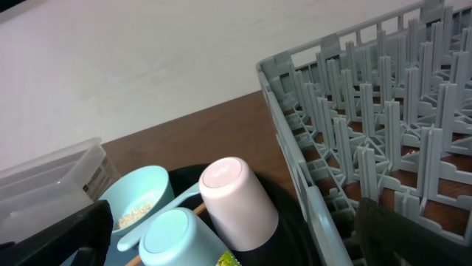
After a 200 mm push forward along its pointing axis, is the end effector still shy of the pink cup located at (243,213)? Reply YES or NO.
NO
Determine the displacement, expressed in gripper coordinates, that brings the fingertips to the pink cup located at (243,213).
9 mm to the right, 104 mm down, 115 mm forward
